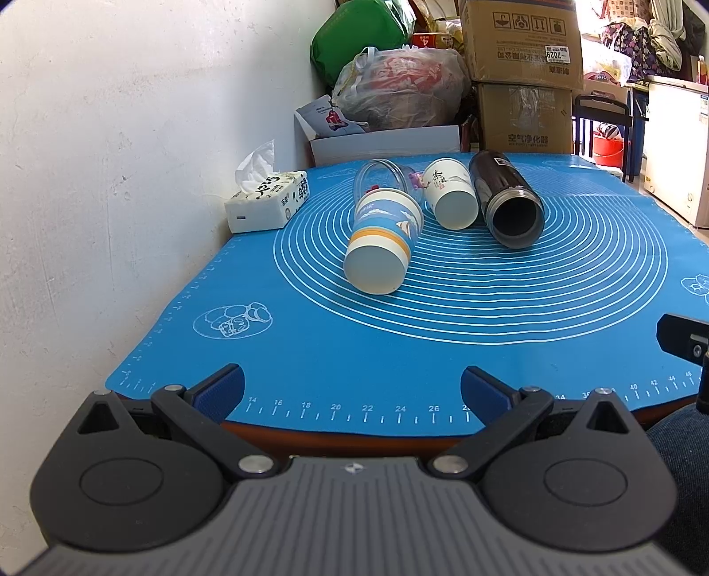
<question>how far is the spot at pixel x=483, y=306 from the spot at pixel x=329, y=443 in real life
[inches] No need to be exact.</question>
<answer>6</answer>
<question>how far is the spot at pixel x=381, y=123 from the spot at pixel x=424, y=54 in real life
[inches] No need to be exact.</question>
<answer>9</answer>
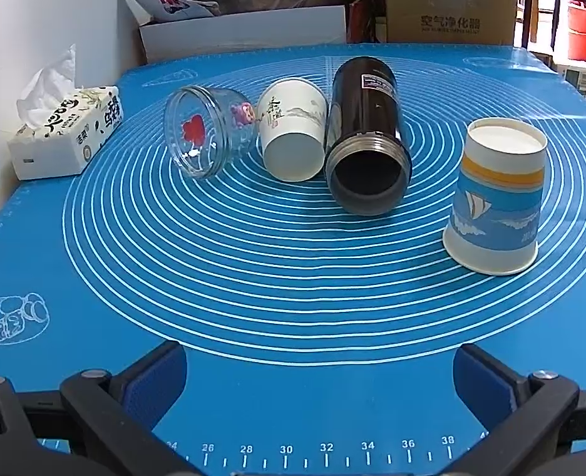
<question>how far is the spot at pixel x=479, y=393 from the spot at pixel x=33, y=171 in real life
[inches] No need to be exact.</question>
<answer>19</answer>
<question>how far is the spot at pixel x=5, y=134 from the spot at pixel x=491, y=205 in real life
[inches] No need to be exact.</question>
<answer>19</answer>
